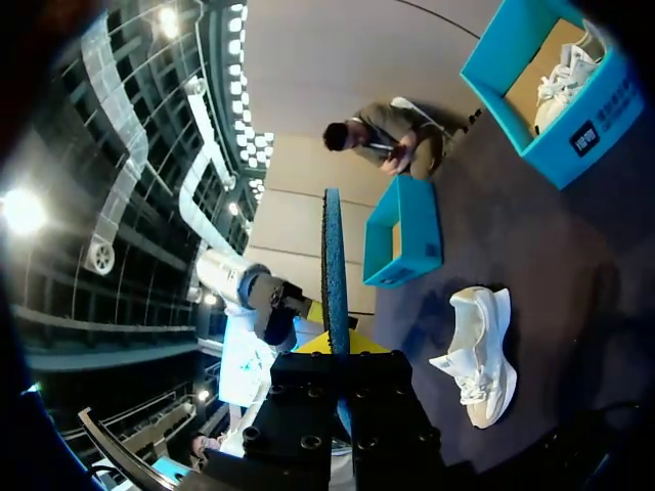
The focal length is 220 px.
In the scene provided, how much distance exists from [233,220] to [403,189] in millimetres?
6949

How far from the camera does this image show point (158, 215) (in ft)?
11.90

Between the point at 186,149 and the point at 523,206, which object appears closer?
the point at 523,206

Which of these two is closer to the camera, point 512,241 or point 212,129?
point 512,241

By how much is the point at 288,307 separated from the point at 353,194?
2575 mm

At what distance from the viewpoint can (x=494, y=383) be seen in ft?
0.81

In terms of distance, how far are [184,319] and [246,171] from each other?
5.10m

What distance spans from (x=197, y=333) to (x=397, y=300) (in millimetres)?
6882

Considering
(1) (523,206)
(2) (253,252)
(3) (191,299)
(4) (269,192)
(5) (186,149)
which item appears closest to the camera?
(1) (523,206)

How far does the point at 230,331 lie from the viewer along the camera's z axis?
1695 millimetres

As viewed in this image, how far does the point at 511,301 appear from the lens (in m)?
0.32

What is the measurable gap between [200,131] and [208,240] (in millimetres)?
3106

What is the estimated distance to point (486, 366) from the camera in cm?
25.8

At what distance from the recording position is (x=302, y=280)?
2311 millimetres

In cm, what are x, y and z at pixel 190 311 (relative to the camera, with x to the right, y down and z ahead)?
(-474.1, 187.7, 535.3)

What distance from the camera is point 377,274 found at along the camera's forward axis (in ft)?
2.42

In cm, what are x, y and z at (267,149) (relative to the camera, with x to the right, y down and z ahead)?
(-214.9, -293.1, 545.8)

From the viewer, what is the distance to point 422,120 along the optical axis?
120.4 cm

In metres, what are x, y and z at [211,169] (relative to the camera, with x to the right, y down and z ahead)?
(-3.779, -2.377, 5.068)

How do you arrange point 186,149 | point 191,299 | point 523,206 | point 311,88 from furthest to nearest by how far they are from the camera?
point 191,299, point 186,149, point 311,88, point 523,206

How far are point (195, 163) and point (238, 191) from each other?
214.6cm

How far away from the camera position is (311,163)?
8.711 ft
